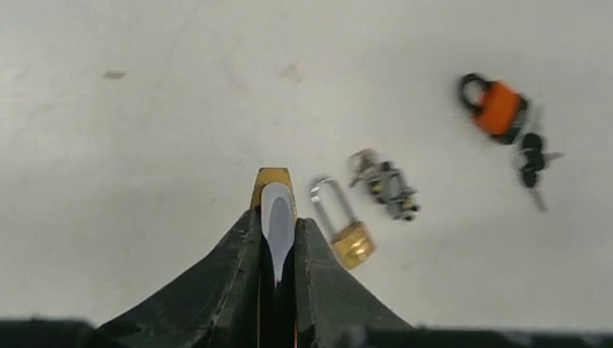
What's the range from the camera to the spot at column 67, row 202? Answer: 333 mm
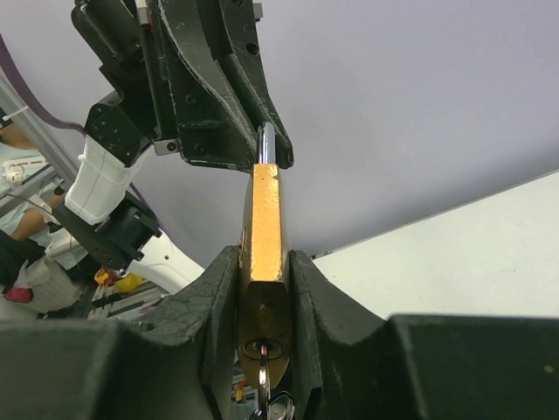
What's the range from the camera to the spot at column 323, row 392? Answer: 65 mm
